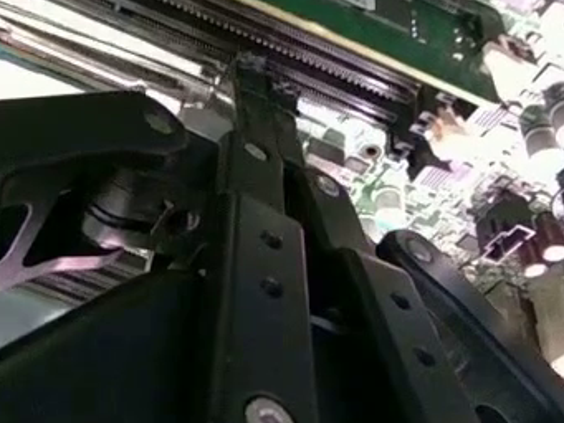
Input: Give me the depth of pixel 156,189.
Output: 4.2in
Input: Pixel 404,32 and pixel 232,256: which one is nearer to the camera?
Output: pixel 232,256
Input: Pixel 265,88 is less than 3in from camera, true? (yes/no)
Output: no
